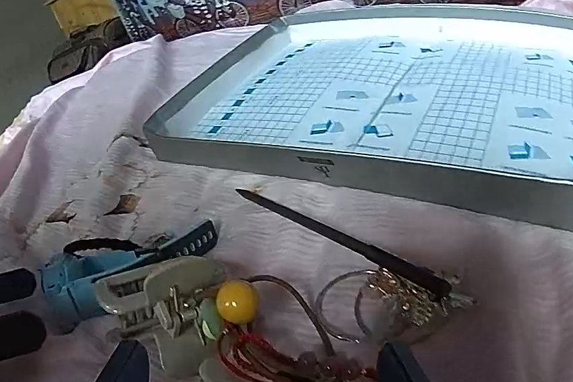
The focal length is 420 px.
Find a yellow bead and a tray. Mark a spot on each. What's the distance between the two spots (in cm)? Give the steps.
Yellow bead: at (236, 301), depth ~ 16.1 cm
Tray: at (378, 175), depth ~ 21.6 cm
Difference across the image ~ 9.3 cm
Depth difference = 21.6 - 16.1 = 5.5 cm
Total distance = sqrt(difference across the image**2 + depth difference**2) = sqrt(9.3**2 + 5.5**2) = 10.8 cm
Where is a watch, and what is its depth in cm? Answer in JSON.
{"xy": [80, 280], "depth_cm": 20.3}
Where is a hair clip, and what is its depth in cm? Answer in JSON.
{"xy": [168, 311], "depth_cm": 16.6}
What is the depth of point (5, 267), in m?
0.268
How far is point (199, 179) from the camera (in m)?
0.311
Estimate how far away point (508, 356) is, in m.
0.132
